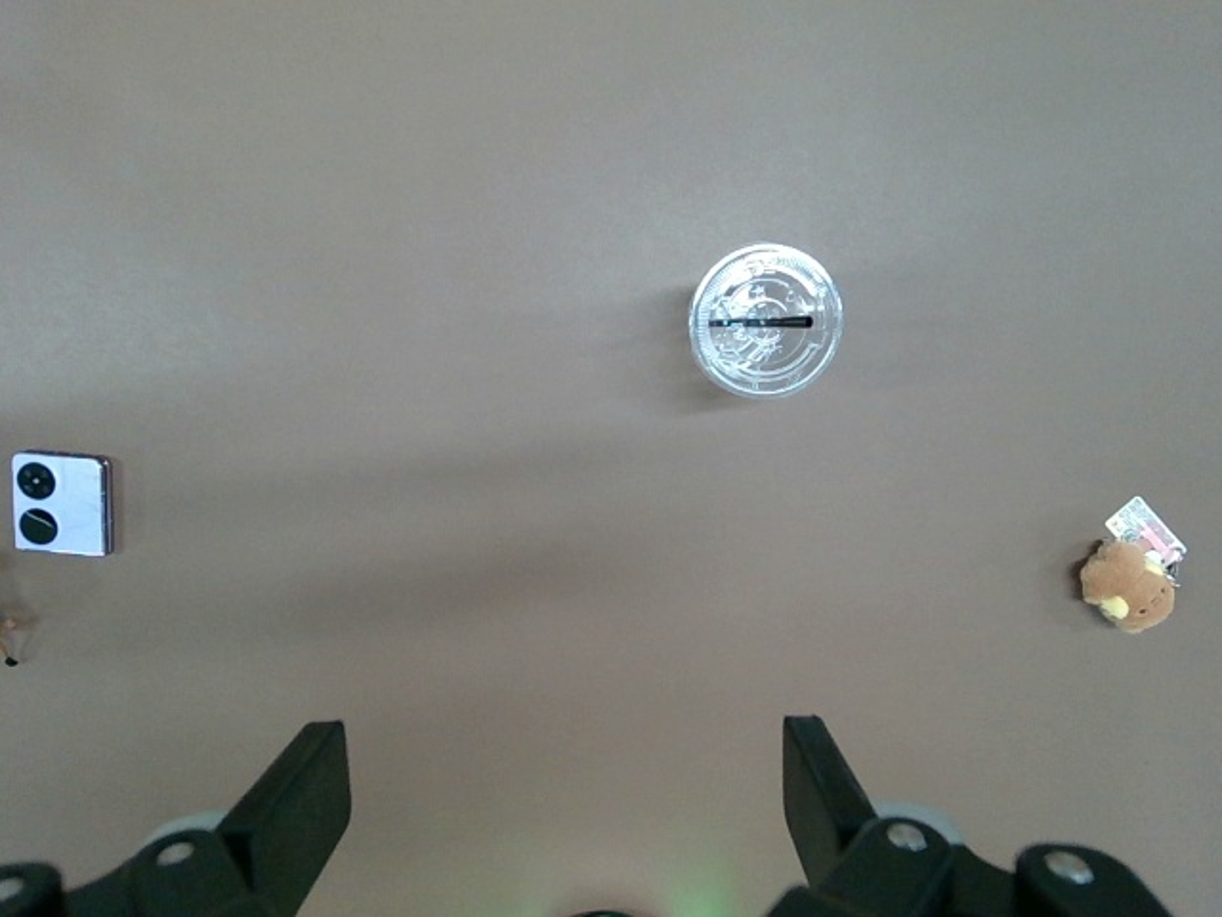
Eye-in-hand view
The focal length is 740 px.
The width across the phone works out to 3.2 inches.
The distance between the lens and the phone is 24.2 inches.
